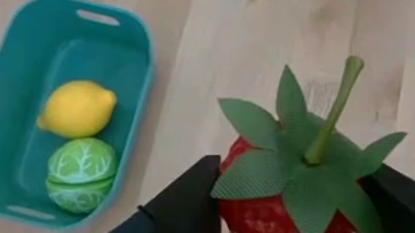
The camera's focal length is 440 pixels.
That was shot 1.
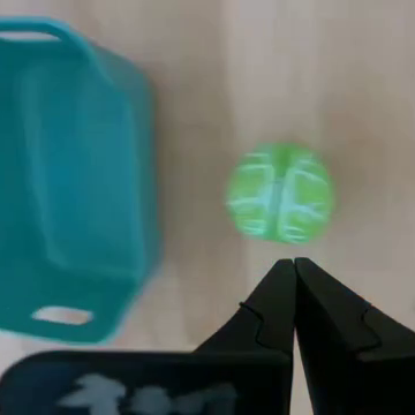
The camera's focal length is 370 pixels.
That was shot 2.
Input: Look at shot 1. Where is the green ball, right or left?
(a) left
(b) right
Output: (a)
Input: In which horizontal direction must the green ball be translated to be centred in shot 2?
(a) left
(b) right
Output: (a)
